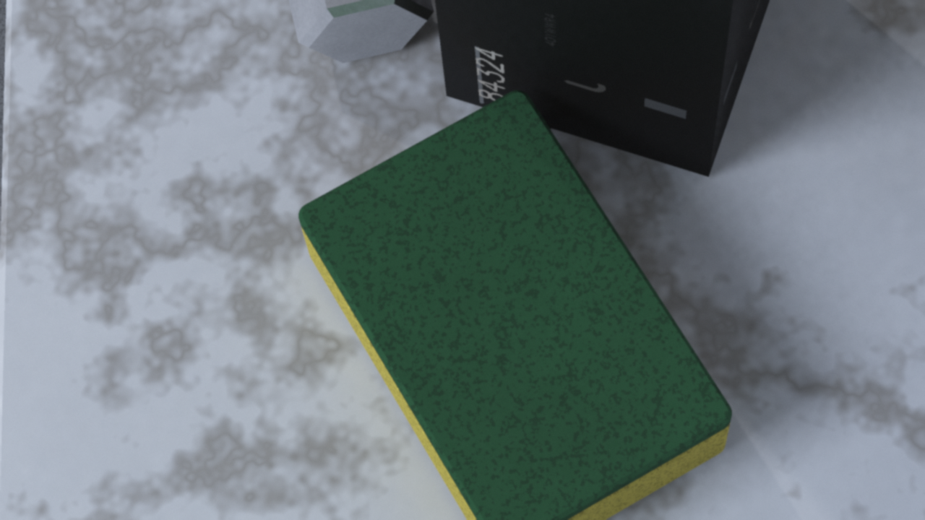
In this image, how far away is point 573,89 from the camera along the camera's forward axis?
604mm

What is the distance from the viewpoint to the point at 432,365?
0.581 meters

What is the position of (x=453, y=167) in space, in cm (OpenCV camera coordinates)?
(-0.2, -2.3, 59.9)

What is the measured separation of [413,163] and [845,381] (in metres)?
0.121

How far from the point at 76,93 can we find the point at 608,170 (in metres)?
0.142

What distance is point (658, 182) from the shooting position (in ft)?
2.055

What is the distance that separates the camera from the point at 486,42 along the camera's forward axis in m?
0.596

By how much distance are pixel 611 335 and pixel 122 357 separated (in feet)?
0.416

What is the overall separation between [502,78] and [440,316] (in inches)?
2.65

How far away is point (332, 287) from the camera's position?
0.606 metres

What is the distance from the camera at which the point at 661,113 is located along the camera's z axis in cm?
59.9

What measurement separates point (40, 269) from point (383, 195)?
0.095 meters

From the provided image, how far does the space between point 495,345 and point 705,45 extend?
0.292ft

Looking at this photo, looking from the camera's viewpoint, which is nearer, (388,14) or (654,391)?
(654,391)

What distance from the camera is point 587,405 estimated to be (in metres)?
0.576

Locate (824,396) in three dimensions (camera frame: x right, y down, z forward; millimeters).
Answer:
(90, 34, 605)

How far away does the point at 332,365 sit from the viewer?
0.613 m

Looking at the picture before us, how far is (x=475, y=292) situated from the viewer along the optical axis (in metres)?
0.587

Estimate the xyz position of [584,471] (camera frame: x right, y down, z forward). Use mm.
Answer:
(29, 50, 571)
